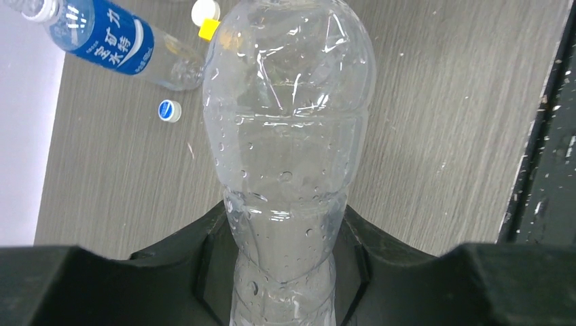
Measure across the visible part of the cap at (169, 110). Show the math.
Actual span ≈ 3.1 cm
Endpoints: (158, 109), (180, 112)
Span in pixels = √((180 - 158)² + (112 - 109)²) = 22 px
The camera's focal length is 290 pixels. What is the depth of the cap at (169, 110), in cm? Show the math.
Depth = focal length · actual span / span in pixels = 290 · 3.1 / 22 = 40.9 cm
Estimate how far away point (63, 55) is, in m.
0.530
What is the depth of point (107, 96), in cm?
48.2
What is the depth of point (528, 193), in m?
0.263
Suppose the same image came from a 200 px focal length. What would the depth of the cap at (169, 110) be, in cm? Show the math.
Depth = focal length · actual span / span in pixels = 200 · 3.1 / 22 = 28.2 cm
